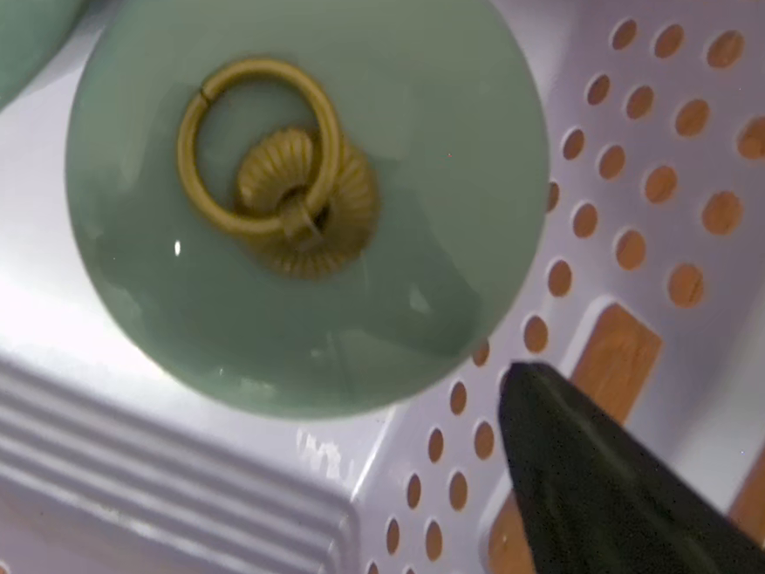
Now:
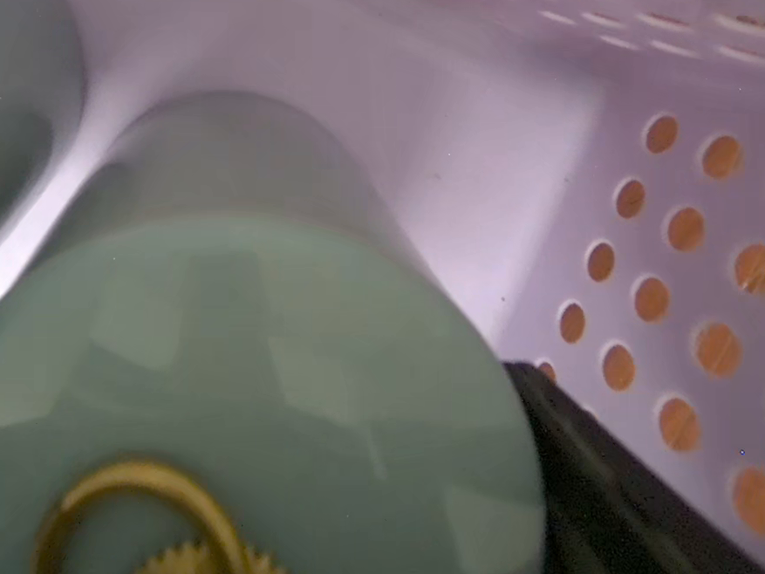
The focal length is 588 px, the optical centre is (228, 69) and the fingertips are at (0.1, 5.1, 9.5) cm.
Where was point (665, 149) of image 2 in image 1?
out of view
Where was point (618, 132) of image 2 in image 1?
out of view
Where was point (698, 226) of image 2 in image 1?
[679, 36]
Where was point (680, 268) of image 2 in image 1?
[663, 72]
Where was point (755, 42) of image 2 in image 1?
out of view
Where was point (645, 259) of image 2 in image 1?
[635, 76]
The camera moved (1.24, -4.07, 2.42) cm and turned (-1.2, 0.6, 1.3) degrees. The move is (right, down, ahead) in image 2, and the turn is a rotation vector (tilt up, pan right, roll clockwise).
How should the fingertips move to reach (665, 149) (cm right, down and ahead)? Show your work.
Same point in image 1: out of view, so can't triangulate
Estimated depth ~ 12.6 cm
Right of the camera = (x - centre x) * depth / focal length = (665 - 228) * 12.6 / 588 = 9.4 cm
Down from the camera = (y - centre y) * depth / focal length = (149 - 69) * 12.6 / 588 = 1.7 cm
Offset = (right, down, depth) - fingertips = (9.4, 1.7, 12.6) - (0.1, 5.1, 9.5) = (9.3, -3.4, 3.1) cm
Is that point where the fingertips would close? no
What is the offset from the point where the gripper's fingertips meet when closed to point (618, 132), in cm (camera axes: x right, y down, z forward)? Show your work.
Same point in image 1: out of view, so can't triangulate
Estimated depth ~ 14.0 cm
Right of the camera = (x - centre x) * depth / focal length = (618 - 228) * 14.0 / 588 = 9.3 cm
Down from the camera = (y - centre y) * depth / focal length = (132 - 69) * 14.0 / 588 = 1.5 cm
Offset = (right, down, depth) - fingertips = (9.3, 1.5, 14.0) - (0.1, 5.1, 9.5) = (9.2, -3.6, 4.5) cm
Is that point where the fingertips would close? no
